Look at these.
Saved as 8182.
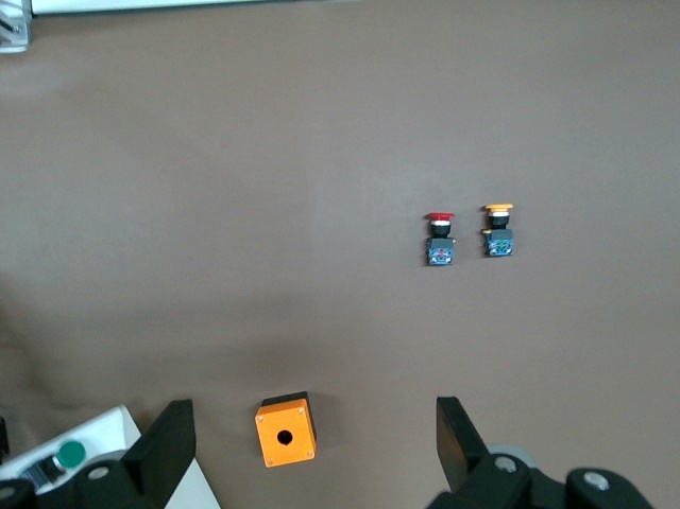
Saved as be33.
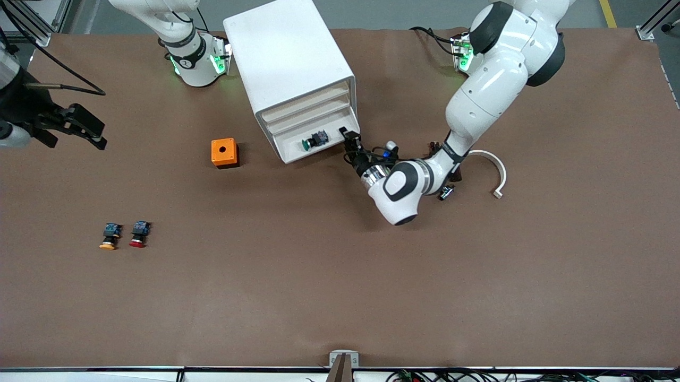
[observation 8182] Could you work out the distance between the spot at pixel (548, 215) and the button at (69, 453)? approximately 76.2 centimeters
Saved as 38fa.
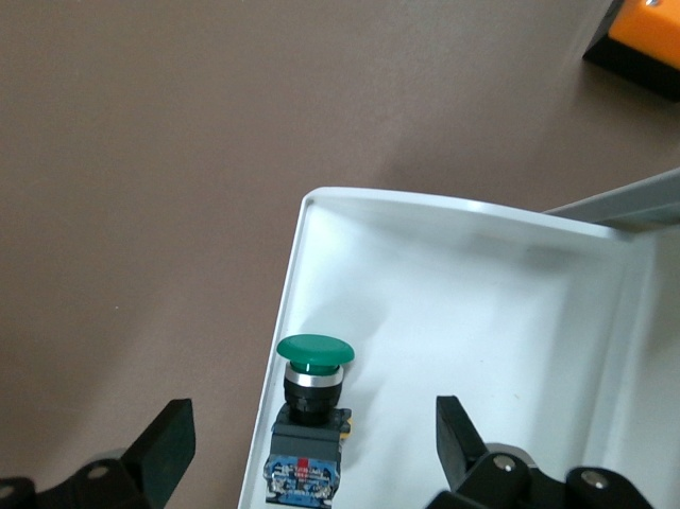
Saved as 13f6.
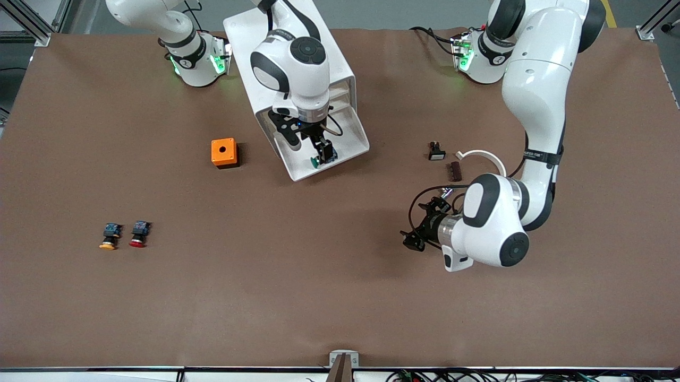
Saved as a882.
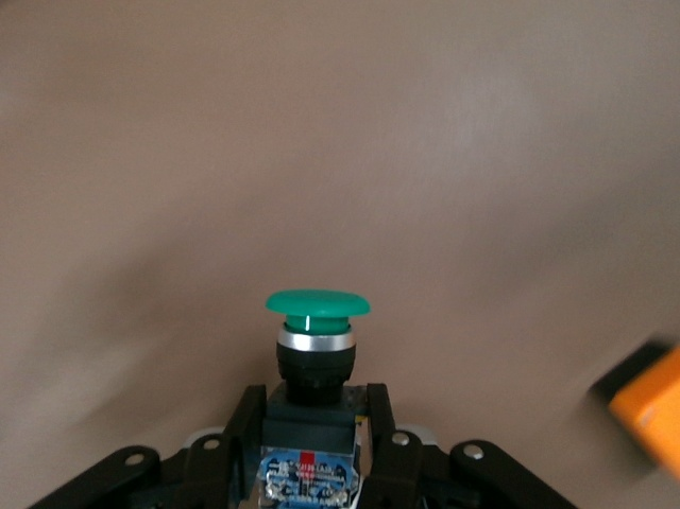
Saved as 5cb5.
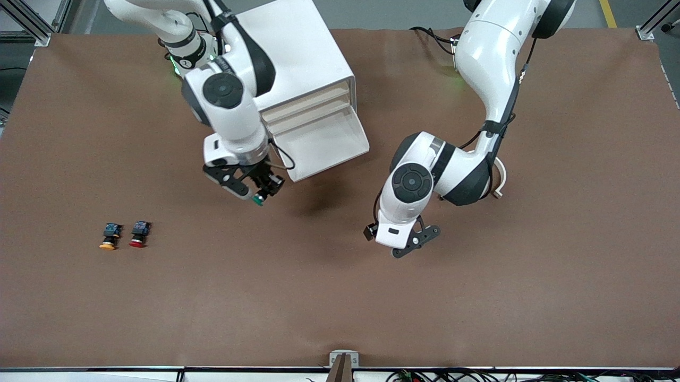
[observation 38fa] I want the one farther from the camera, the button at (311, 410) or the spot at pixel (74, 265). the spot at pixel (74, 265)
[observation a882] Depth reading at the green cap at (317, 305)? approximately 14.3 centimeters
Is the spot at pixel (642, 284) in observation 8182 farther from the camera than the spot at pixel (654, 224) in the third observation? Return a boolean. true
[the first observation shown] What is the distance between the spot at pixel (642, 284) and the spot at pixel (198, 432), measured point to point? approximately 73.2 centimeters
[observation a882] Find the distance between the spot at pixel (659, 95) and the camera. approximately 34.7 centimeters
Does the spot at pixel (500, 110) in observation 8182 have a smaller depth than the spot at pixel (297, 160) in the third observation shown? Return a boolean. false
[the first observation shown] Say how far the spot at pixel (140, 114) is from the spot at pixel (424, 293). approximately 51.0 centimeters
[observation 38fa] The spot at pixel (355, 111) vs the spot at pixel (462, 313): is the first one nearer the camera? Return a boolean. false
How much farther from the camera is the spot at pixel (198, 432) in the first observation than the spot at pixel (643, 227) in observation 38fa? 47.1 centimeters
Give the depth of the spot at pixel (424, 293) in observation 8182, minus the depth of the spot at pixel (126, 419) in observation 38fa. 31.8 centimeters
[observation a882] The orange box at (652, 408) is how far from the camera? approximately 29.4 centimeters
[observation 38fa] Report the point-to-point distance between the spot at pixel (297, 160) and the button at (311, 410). approximately 18.6 centimeters
